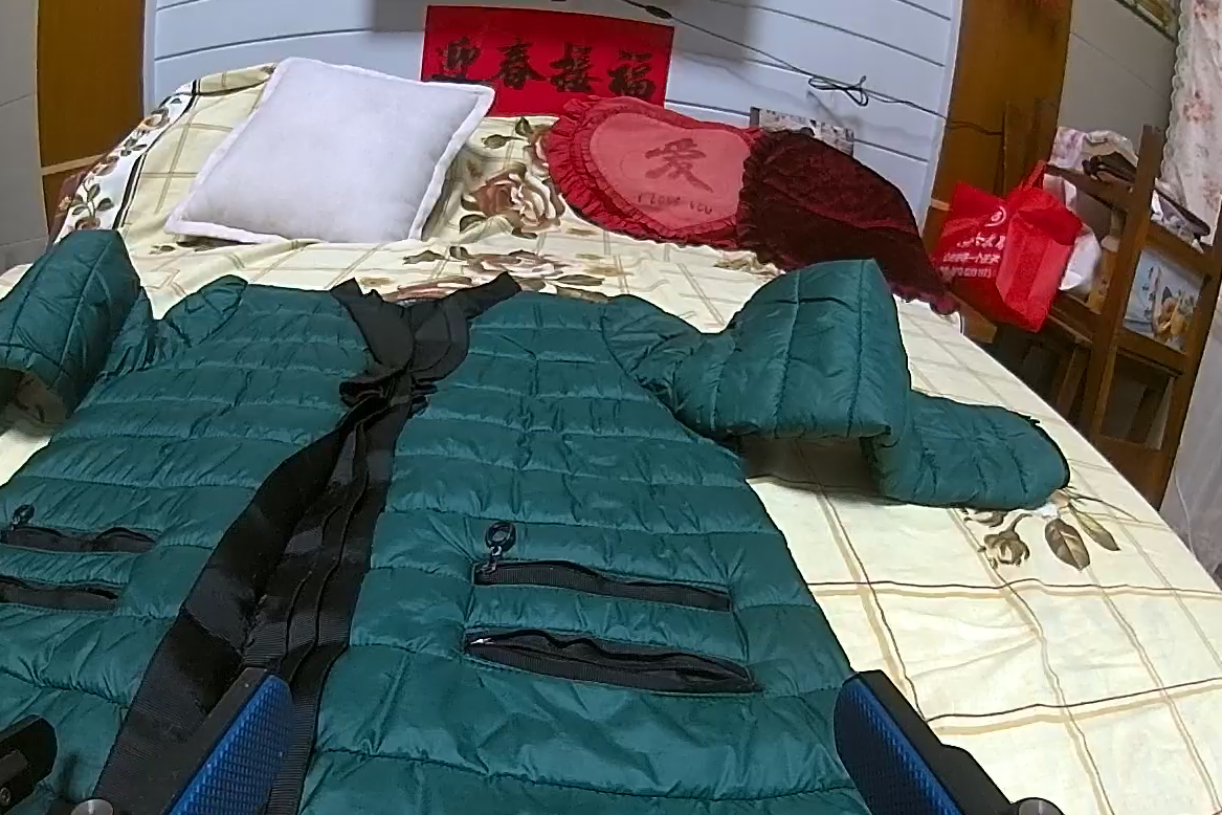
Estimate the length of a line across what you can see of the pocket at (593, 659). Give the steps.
Physical span ≈ 11.4 cm
Opposite edges: (464, 641), (757, 684)
Span in the image = sqrt((757 - 464)^2 + (684 - 641)^2) = 296 px
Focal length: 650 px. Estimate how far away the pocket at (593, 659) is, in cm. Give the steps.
Depth = focal length * physical span / span in the image = 650 * 11.4 / 296 = 25.0 cm
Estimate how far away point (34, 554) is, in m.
0.246
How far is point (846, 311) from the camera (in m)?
0.379
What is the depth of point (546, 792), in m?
0.183
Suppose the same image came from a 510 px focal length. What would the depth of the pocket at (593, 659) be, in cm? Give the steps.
Depth = focal length * physical span / span in the image = 510 * 11.4 / 296 = 19.6 cm
